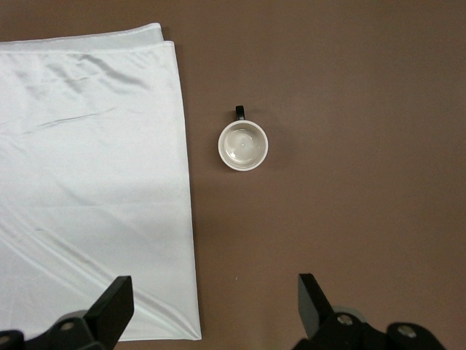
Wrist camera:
Measured only along the gripper's pointing direction, how far away from the fingertips is the black handle in mm? Answer in JSON.
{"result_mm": 418}
On the wrist camera, does the arm need to shift up or down to be pointed dead at the black handle? Answer in JSON.
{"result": "up"}
To grab the black handle, do I steer left or right? Answer in JSON.
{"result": "right"}
